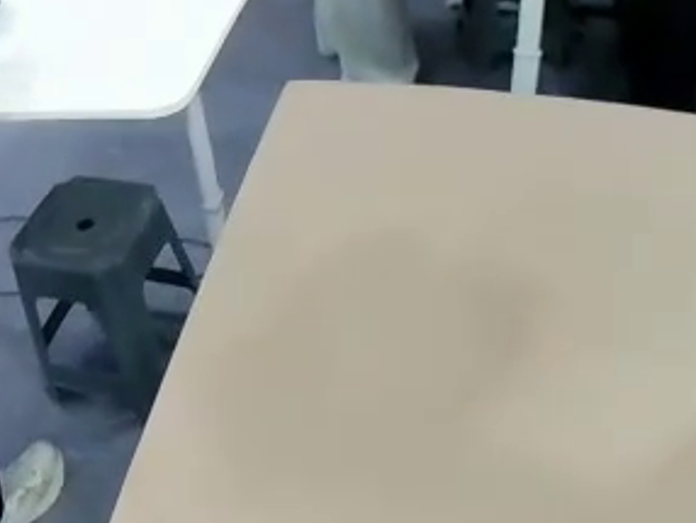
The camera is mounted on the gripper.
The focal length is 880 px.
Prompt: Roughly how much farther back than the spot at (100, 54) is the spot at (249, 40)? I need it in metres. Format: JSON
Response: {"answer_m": 1.73}

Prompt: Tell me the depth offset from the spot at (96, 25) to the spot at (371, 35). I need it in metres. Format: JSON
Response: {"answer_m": 0.97}

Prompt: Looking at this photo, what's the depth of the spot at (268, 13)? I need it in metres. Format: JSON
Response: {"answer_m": 3.16}

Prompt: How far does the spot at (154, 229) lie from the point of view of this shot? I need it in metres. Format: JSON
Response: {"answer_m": 1.71}

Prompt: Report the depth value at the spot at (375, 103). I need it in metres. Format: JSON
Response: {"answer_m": 1.12}

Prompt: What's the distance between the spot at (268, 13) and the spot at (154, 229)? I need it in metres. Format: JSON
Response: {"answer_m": 1.68}

